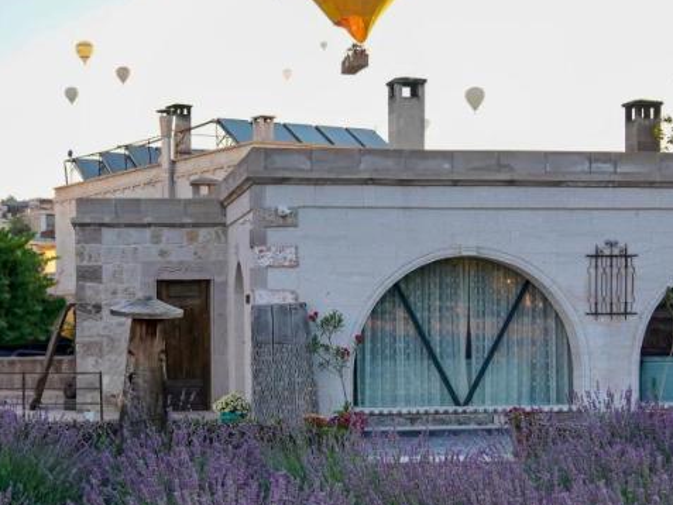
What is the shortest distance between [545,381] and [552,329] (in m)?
0.52

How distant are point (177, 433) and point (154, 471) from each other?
204 cm

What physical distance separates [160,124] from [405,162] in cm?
2798

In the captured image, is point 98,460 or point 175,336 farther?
point 175,336

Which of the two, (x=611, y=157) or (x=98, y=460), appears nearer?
(x=98, y=460)

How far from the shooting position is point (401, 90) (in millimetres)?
18652

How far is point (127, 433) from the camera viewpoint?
9.17 m

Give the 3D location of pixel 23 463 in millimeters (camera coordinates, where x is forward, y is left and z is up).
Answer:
(8075, 1699, -1138)

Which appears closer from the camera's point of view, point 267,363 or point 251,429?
point 251,429

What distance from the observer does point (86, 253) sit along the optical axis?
17013 millimetres

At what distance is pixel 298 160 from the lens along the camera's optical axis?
1400 centimetres

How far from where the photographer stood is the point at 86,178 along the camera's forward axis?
48.1 meters

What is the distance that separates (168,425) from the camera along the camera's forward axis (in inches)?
380

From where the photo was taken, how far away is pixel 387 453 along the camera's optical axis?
7.94 metres

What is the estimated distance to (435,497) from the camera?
17.9ft

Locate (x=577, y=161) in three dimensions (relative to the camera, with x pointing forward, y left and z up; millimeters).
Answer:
(14537, -2371, 898)

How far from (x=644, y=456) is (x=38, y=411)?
9.09 m

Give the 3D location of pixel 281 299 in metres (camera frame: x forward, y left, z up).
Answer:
(14.01, 0.52, -0.44)

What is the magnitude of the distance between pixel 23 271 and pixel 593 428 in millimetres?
22795

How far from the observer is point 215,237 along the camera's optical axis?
678 inches

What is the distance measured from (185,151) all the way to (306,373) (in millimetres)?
28706

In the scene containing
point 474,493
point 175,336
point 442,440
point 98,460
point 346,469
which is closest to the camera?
point 474,493

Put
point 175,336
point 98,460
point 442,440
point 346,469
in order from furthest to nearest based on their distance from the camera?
point 175,336 > point 442,440 > point 98,460 > point 346,469
